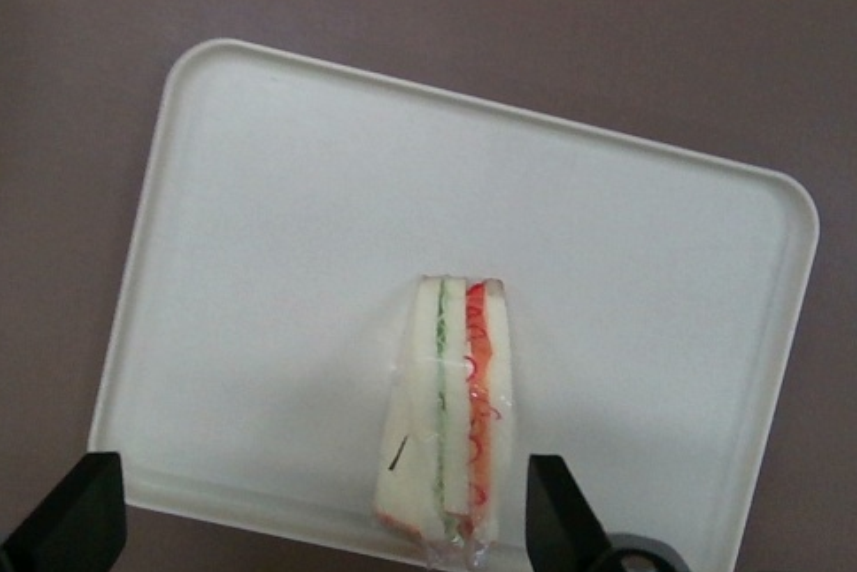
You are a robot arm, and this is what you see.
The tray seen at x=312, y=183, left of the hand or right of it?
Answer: left
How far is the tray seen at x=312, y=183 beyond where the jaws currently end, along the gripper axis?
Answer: 23.4 cm
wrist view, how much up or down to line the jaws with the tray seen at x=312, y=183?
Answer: up 4.9 cm
